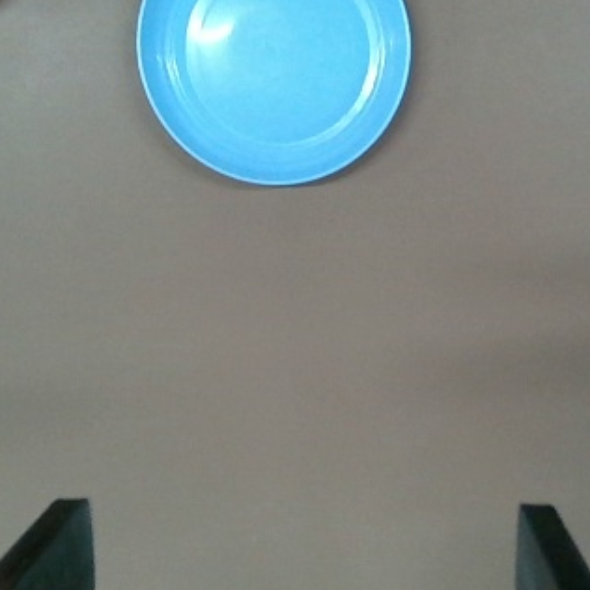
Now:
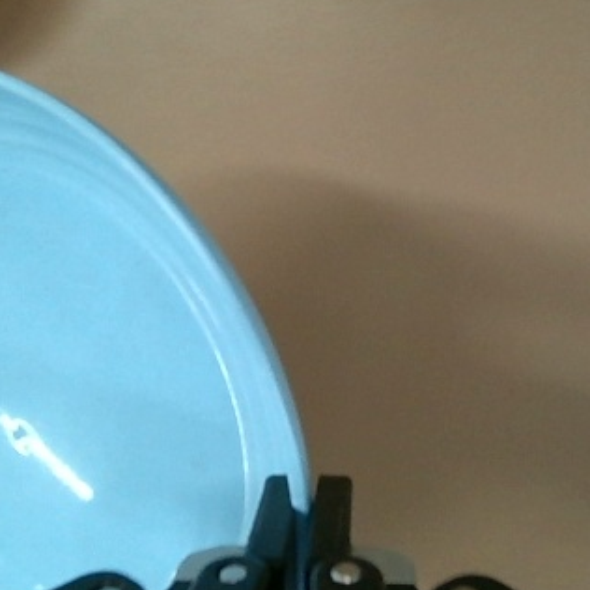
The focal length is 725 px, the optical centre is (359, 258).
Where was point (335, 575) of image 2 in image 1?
on the gripper
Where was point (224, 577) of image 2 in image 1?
on the gripper
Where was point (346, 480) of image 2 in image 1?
on the gripper
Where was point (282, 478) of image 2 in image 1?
on the gripper
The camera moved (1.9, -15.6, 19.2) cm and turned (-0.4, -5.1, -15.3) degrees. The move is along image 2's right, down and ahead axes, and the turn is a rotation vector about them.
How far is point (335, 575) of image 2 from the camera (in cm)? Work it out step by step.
Match in image 1: it moves with the camera, so can't triangulate
Depth by eye ≈ 11.7 cm
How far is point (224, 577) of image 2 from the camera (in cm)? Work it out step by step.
Match in image 1: it moves with the camera, so can't triangulate
Depth by eye ≈ 11.7 cm
